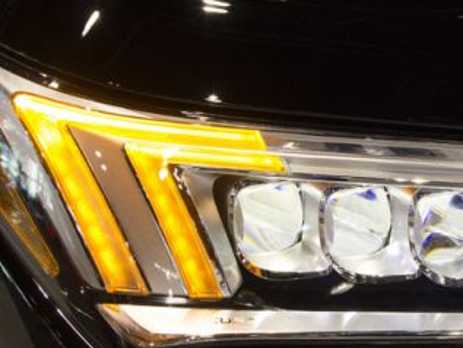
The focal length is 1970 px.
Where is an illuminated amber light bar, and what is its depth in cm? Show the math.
Pixel: (151, 176)
Opposite edges: (19, 117), (215, 269)
Apparent size = sqrt((215 - 19)^2 + (269 - 117)^2) = 248 px
Real size: about 18.2 cm
Distance from the camera = focal length * real size / apparent size = 1970 * 18.2 / 248 = 144.6 cm
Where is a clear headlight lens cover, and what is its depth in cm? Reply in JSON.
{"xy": [354, 221], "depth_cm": 145.6}
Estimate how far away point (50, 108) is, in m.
1.45
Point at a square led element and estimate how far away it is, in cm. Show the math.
Pixel: (278, 228)
Opposite edges: (247, 184), (308, 274)
Apparent size = sqrt((308 - 247)^2 + (274 - 184)^2) = 109 px
Real size: about 8.0 cm
Distance from the camera = focal length * real size / apparent size = 1970 * 8.0 / 109 = 144.6 cm
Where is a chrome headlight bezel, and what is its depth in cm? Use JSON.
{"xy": [395, 158], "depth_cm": 143.7}
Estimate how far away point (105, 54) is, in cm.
143.6
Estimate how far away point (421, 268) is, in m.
1.47
